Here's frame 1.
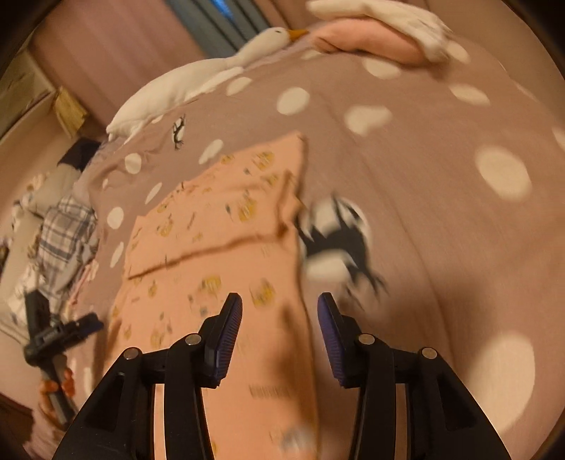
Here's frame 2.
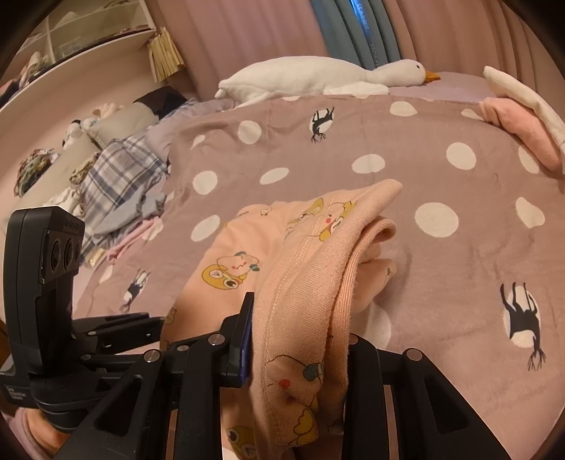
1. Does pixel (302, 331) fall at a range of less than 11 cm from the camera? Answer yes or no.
yes
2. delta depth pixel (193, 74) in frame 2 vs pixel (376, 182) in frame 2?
about 79.0 cm
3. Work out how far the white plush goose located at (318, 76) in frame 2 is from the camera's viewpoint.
about 50.8 cm
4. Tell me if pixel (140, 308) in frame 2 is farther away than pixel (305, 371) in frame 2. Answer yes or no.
yes
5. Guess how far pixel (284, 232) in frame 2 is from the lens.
about 17.7 cm
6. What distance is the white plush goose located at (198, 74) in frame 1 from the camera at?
about 52.4 cm
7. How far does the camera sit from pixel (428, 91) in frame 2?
about 48.0 cm
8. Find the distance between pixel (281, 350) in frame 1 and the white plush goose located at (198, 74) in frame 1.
about 79.5 cm
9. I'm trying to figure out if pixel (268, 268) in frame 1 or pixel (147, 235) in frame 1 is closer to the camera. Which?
pixel (268, 268) in frame 1
